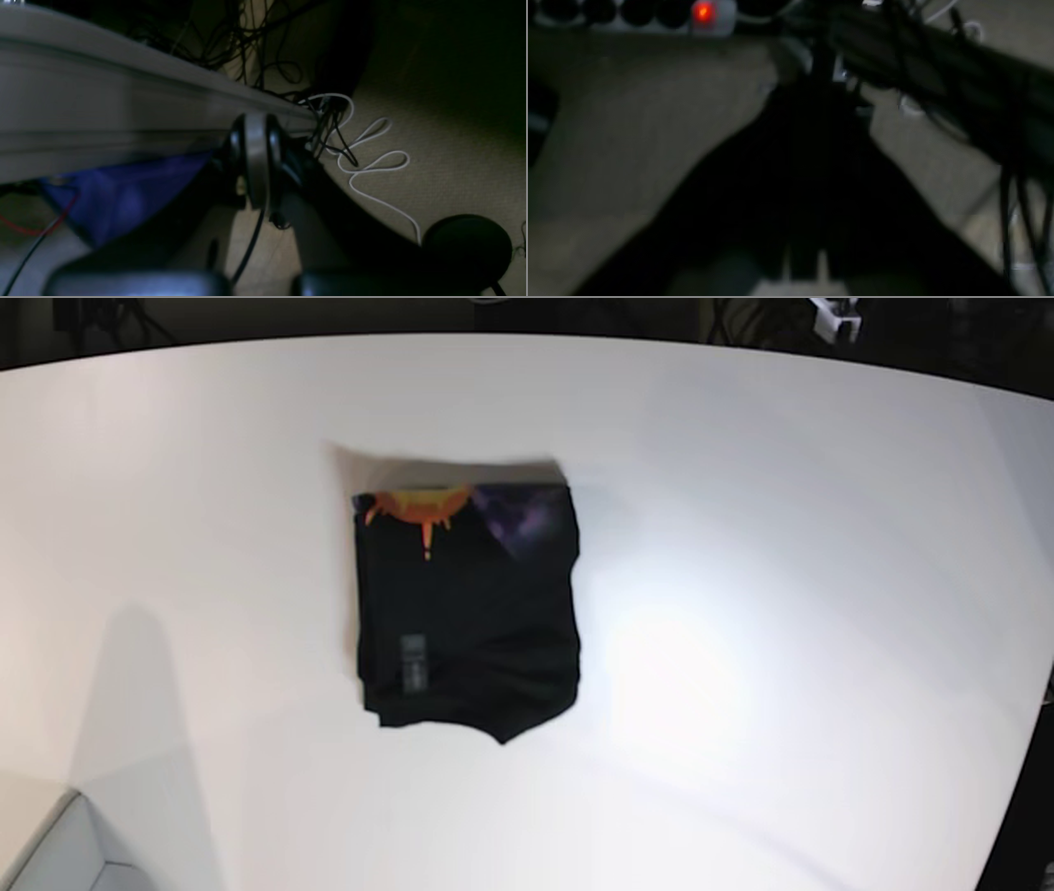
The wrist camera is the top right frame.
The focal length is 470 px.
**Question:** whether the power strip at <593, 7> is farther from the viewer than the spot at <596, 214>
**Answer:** No

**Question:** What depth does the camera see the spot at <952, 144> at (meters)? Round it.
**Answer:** 0.86 meters

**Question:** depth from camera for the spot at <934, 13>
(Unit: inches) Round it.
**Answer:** 29 inches

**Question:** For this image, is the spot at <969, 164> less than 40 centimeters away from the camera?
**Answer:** No

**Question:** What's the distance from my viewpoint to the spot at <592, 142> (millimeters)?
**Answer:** 682 millimeters

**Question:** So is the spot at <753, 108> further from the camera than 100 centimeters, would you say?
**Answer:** No

